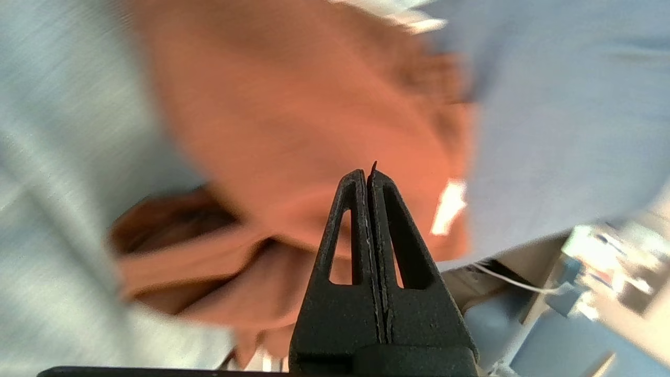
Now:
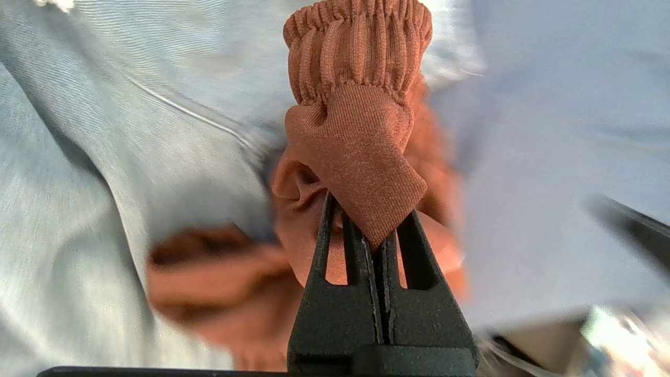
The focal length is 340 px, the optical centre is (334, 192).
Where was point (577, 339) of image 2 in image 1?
[558, 254]
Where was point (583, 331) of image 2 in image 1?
[563, 246]
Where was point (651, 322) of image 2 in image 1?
[622, 232]
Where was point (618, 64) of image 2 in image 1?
out of view
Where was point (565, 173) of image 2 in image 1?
[578, 92]
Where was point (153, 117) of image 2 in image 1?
[66, 44]
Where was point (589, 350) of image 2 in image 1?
[567, 261]
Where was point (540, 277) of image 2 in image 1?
[538, 203]
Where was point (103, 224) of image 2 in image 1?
[25, 209]
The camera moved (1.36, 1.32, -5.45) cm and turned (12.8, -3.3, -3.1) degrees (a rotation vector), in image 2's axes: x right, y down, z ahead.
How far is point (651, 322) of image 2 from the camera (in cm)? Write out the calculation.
Same point in image 1: (622, 232)
Lens distortion: too large to triangulate
Depth by eye ≈ 100.3 cm
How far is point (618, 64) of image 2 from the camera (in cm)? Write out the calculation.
Same point in image 1: out of view, so can't triangulate
Depth by eye ≈ 50.2 cm
